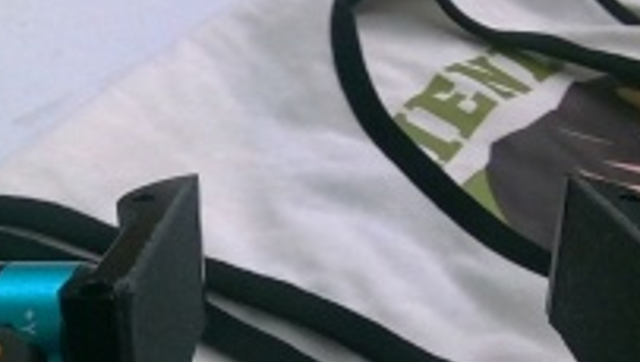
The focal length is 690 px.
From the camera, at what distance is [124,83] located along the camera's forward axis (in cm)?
22.3

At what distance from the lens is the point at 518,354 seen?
15.7cm

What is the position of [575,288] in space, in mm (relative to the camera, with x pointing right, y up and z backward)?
(37, -16, -100)

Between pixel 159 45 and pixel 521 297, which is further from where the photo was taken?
pixel 159 45

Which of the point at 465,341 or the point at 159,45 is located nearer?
the point at 465,341

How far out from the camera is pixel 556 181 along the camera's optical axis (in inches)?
7.93

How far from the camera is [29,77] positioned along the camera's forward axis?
0.734 feet

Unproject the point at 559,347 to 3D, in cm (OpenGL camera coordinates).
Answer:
(5.6, -3.9, -15.8)

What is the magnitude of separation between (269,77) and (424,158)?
6.2cm

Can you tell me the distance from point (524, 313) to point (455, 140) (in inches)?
2.60

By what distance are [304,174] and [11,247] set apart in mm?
80

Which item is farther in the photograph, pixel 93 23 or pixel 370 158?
pixel 93 23

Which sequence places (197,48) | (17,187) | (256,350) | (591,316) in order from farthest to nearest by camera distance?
(197,48) → (17,187) → (256,350) → (591,316)

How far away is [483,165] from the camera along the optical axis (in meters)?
0.20

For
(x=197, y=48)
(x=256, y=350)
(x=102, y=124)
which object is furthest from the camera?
(x=197, y=48)

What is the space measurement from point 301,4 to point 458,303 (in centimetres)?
13.1

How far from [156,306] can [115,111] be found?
14.2cm

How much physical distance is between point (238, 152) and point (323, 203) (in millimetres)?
32

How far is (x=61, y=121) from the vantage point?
20.8 centimetres

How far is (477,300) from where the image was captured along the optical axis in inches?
6.63

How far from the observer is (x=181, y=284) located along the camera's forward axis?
0.09 m

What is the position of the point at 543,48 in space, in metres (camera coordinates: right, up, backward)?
(0.081, 0.048, -0.250)

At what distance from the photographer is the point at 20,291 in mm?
79
